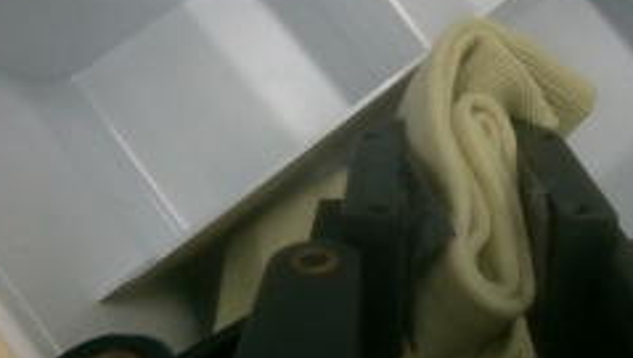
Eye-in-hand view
(1) Estimate how far from the lens the pale yellow cloth at (x=475, y=171) is. Measure in meters.
Solution: That's 0.089 m.
(2) At what distance from the camera does the spot at pixel (x=33, y=51) appear, in meters?
Solution: Close to 0.148 m.
(3) What depth would a depth sensor at the camera report for the spot at pixel (x=446, y=147), in meters?
Solution: Its depth is about 0.089 m.
(4) is the camera less than 0.057 m away from the spot at pixel (x=475, y=86)
Solution: No
